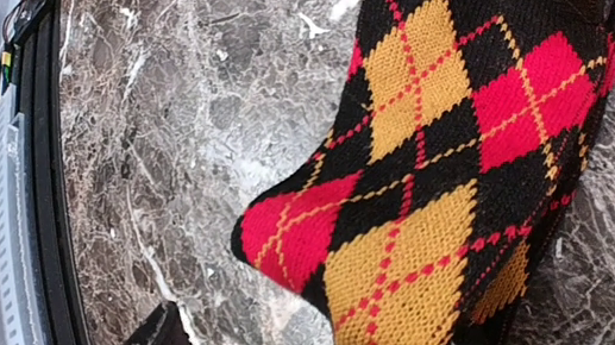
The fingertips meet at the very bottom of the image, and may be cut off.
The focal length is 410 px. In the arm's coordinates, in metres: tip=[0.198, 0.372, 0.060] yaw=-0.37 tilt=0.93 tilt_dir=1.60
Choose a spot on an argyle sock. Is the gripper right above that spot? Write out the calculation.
Argyle sock: at (412, 227)
Going straight down, the gripper lands at: (319, 325)
Error right in the picture ≈ 0.020 m
Error up in the picture ≈ 0.021 m
Picture right, in the arm's axes = (cos(yaw), sin(yaw)) = (cos(-0.37), sin(-0.37)) = (0.932, -0.362)
Picture up, in the arm's axes = (-sin(yaw), cos(yaw)) = (0.362, 0.932)
Move = error right × picture right + error up × picture up = 0.020 × (0.932, -0.362) + 0.021 × (0.362, 0.932) = (0.026, 0.012) m
Target = tip + move = (0.198, 0.372) + (0.026, 0.012) = (0.224, 0.384) m
Length of the move = √(0.026² + 0.012²) = 0.029 m
Lined up (within 0.02 m)? 0.029 ≥ 0.02, so no
